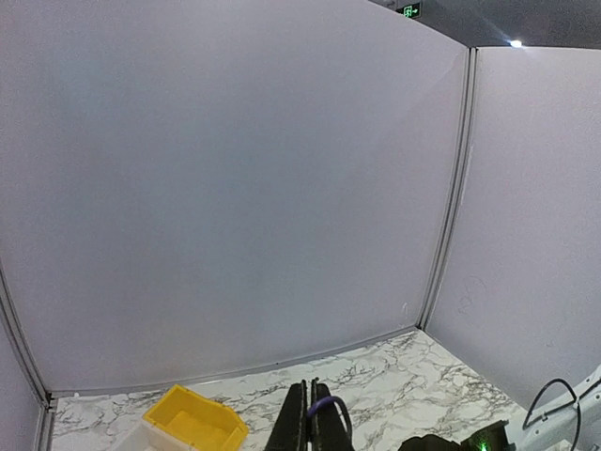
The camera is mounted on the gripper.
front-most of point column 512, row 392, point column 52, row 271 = point column 52, row 271
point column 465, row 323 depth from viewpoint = 90.6 centimeters
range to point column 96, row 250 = 52.6 centimeters
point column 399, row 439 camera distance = 57.8 centimeters
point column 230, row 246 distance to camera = 65.6 centimeters
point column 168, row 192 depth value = 56.1 centimeters
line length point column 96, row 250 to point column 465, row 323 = 103.1 centimeters
